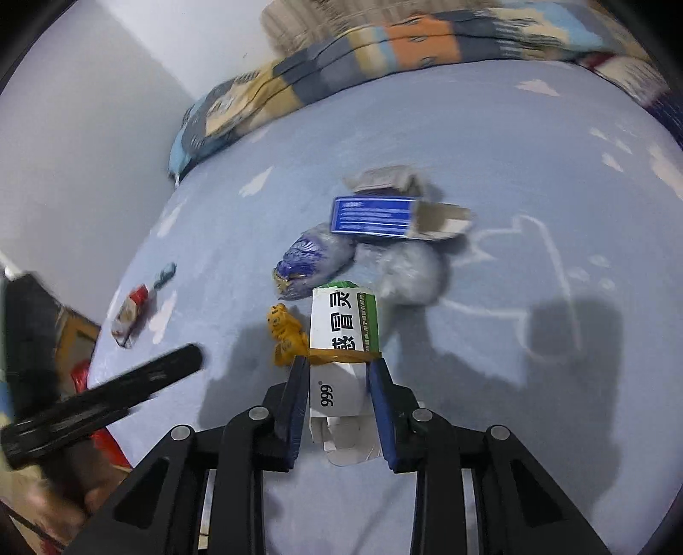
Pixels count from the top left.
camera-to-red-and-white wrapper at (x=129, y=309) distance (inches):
15
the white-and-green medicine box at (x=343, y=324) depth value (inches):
5
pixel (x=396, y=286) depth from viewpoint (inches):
7
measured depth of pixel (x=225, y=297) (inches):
12
